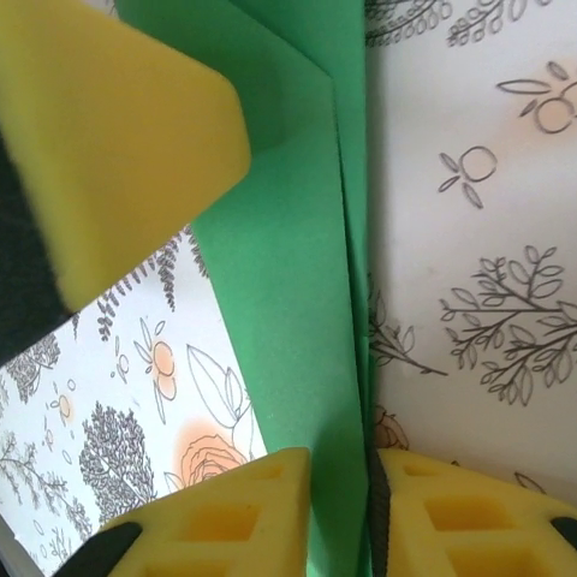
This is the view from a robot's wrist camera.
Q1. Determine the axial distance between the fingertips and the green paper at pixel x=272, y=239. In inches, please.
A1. 0.8 inches.

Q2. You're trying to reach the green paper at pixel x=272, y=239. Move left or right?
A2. Left.

